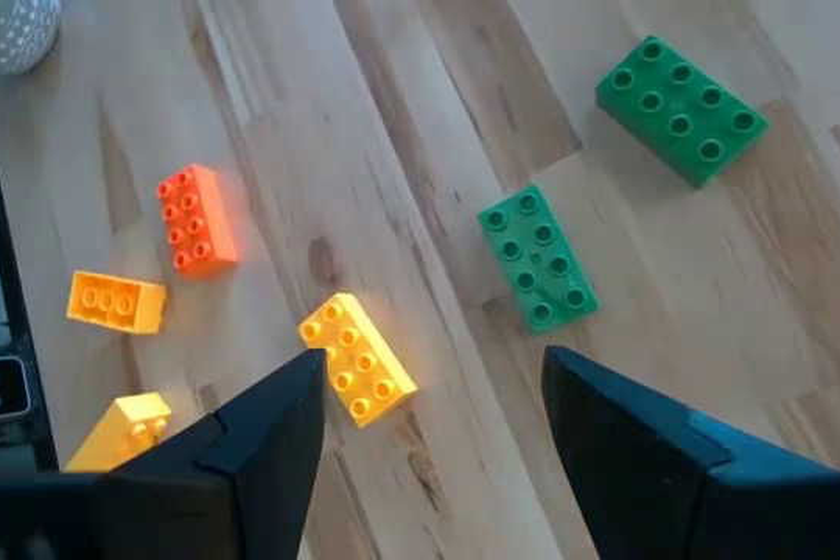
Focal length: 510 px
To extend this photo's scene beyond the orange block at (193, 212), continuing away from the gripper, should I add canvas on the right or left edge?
left

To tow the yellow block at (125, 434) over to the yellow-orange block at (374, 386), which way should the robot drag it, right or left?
right

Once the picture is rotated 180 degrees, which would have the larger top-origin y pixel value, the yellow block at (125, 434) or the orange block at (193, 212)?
the orange block

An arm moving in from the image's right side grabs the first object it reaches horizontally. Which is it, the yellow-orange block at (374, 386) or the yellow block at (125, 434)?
the yellow-orange block

